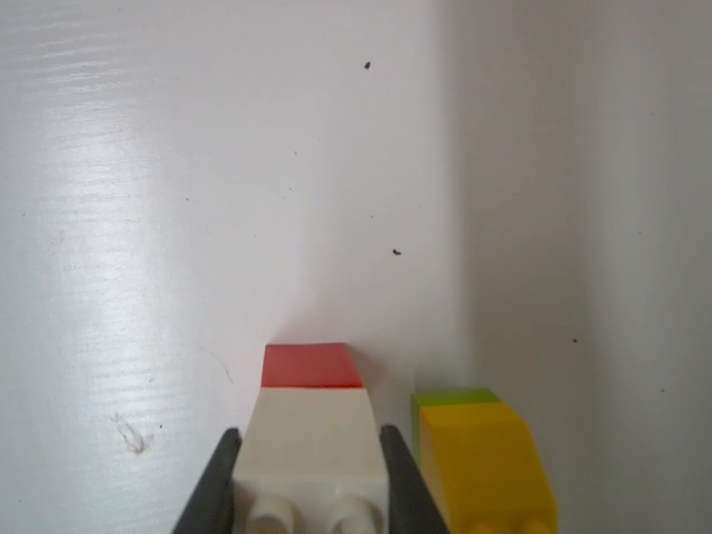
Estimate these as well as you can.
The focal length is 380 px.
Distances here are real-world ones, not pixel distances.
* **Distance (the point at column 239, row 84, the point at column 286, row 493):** 4.8 inches
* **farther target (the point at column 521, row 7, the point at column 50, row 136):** the point at column 521, row 7
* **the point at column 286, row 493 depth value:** 2.9 inches
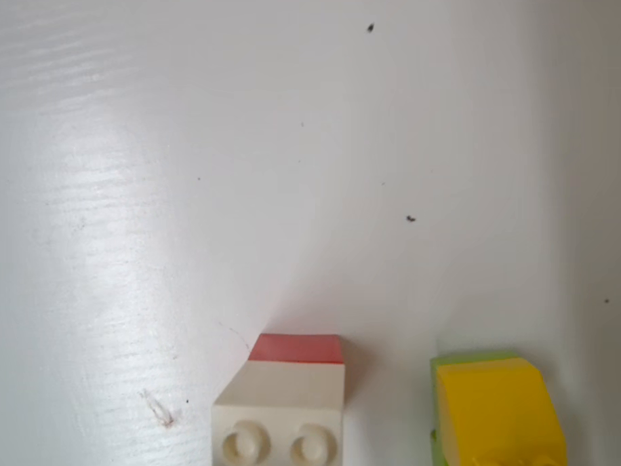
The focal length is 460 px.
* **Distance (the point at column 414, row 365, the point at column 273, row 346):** 2.3 inches
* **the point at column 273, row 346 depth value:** 6.3 inches
